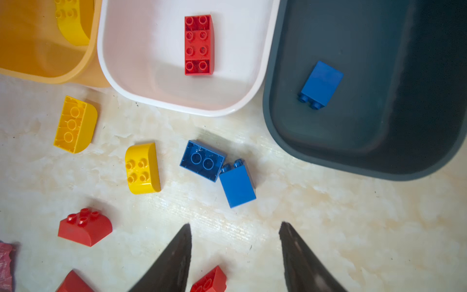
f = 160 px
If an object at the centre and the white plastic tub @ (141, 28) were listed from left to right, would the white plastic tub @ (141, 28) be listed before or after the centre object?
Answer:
Before.
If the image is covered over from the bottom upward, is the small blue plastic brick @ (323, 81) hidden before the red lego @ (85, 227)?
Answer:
No.
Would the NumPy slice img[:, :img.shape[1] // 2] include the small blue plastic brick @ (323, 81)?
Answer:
No.
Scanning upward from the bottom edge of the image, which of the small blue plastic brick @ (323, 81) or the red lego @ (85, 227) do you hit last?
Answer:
The small blue plastic brick.
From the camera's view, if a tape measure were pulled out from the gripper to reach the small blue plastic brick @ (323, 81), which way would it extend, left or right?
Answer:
Right.
